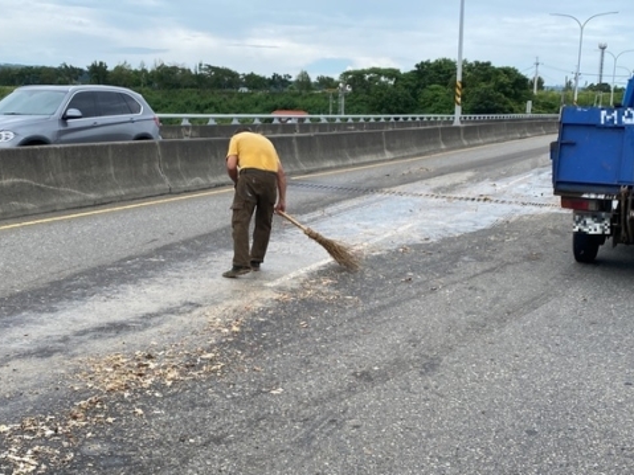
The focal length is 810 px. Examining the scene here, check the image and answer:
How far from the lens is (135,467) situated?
3831 millimetres

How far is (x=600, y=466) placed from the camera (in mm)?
4069

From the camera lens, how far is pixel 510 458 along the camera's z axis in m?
4.12

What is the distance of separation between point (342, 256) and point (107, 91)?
849 cm

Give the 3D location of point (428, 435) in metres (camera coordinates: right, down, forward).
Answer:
(0.59, 1.06, 4.33)

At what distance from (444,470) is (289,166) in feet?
51.6

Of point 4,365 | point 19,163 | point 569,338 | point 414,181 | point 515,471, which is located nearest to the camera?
point 515,471

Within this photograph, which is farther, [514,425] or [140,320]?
[140,320]

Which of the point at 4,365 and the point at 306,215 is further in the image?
the point at 306,215

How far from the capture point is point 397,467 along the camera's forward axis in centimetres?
395

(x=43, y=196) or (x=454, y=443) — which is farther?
(x=43, y=196)

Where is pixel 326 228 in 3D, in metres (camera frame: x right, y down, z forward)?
(0.13, -0.13, 11.06)

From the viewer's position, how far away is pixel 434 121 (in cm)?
5603

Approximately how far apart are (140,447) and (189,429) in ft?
1.08

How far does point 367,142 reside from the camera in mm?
23728

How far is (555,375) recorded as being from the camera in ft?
17.6

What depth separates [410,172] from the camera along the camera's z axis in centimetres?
2012

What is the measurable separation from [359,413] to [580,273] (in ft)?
16.0

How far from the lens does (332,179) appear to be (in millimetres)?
17954

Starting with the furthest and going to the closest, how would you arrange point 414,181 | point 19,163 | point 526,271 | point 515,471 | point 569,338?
point 414,181
point 19,163
point 526,271
point 569,338
point 515,471

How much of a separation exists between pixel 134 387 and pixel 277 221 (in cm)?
681

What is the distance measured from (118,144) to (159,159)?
116 centimetres

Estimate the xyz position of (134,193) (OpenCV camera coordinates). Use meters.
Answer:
(-3.14, -0.75, 13.72)
